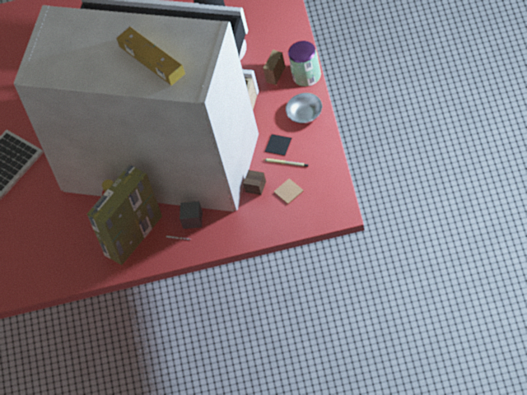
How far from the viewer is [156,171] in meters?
4.312

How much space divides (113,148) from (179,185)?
199 millimetres

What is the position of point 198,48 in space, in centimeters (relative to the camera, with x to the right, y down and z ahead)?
(-15.5, -35.1, 409.9)

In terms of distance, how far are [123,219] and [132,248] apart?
130 mm

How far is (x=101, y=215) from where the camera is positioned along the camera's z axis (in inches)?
165.56

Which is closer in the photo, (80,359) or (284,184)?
(284,184)

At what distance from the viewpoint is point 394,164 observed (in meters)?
5.296

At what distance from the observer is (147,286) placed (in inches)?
204.19

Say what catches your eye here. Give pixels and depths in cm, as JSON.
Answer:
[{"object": "block", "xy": [254, 182], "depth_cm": 438.0}]

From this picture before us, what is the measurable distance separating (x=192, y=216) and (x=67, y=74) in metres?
0.500

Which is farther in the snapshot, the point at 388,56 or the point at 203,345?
the point at 388,56

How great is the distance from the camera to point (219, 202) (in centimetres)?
436.9

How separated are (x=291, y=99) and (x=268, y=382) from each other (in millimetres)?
893

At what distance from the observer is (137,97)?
4048 millimetres

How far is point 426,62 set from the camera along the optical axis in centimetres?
549.1

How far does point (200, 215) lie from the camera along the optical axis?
4.371 meters

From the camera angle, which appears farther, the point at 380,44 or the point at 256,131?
the point at 380,44

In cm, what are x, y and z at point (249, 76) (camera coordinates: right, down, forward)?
(-3.7, -31.5, 449.6)
